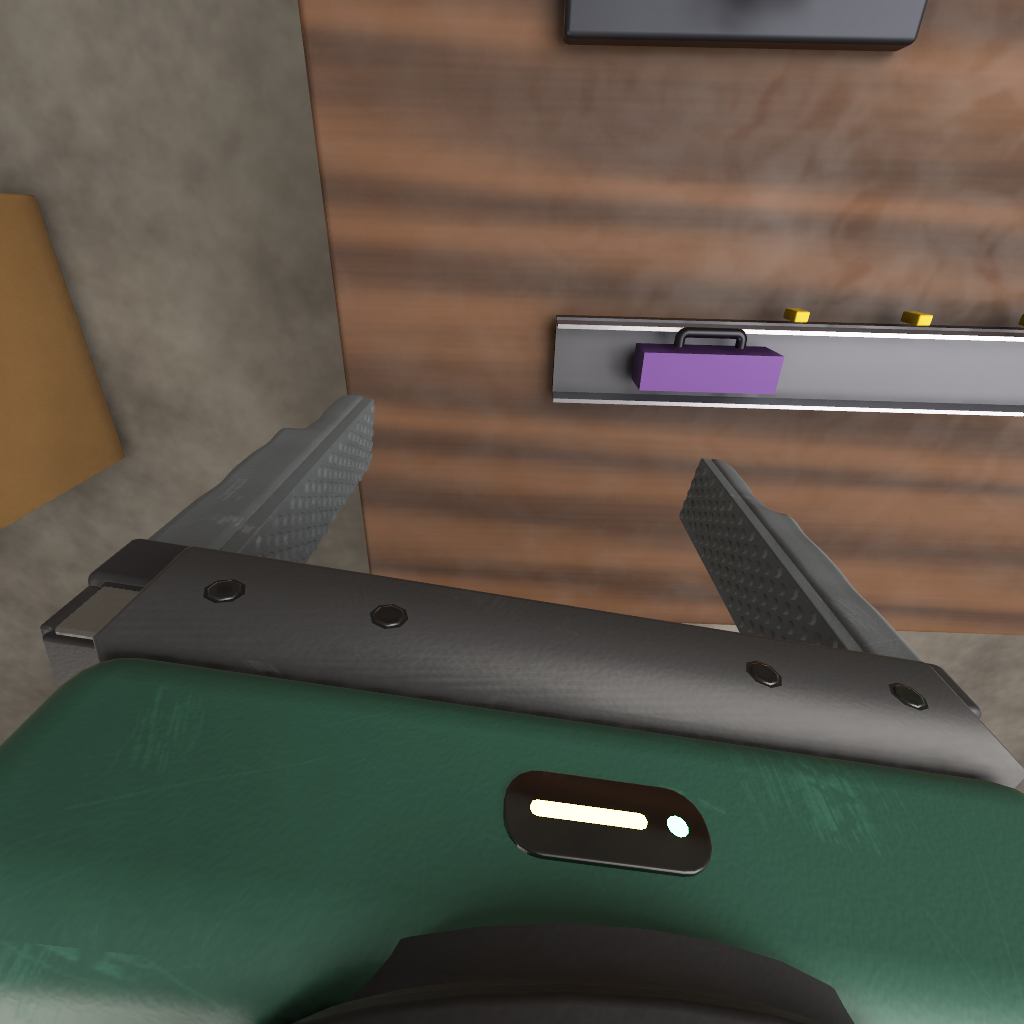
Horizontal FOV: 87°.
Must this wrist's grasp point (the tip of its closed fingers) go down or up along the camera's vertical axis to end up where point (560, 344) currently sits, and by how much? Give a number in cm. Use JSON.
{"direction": "up", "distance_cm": 8.7}

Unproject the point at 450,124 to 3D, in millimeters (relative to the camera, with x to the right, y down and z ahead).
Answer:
(-33, -210, 290)

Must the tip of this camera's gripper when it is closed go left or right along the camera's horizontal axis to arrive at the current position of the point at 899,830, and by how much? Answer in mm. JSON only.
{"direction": "right", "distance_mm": 31}

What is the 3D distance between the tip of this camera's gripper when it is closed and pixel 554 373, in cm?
17.4

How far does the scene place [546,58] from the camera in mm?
276

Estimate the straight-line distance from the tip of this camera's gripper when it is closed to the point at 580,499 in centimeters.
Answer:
21.6

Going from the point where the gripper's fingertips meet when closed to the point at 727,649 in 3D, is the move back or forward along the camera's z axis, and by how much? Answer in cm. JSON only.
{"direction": "back", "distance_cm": 11.0}

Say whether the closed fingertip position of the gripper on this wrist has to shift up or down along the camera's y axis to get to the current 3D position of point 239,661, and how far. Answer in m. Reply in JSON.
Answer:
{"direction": "down", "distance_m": 0.034}

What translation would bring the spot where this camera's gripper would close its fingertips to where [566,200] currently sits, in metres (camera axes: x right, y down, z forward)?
(0.024, -0.160, 0.121)

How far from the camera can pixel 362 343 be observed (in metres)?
0.347

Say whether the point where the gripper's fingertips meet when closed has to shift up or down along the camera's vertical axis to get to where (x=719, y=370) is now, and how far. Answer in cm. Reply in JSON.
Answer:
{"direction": "up", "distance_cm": 6.5}

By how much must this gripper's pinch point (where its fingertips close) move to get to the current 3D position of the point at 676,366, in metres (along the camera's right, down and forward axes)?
(0.088, -0.067, 0.126)

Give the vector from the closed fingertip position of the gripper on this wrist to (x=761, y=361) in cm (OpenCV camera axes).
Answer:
(13.6, -6.9, 12.4)

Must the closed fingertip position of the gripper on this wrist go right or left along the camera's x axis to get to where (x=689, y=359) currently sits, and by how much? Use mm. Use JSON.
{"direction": "right", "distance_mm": 95}

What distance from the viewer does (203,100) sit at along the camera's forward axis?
874mm

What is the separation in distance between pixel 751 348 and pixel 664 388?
62 millimetres

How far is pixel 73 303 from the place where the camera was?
1031mm

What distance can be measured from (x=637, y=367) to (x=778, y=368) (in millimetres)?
80

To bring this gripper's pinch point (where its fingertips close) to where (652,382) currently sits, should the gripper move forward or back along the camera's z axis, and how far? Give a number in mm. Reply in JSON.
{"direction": "forward", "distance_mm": 131}

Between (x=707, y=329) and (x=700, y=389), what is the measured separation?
0.111 ft
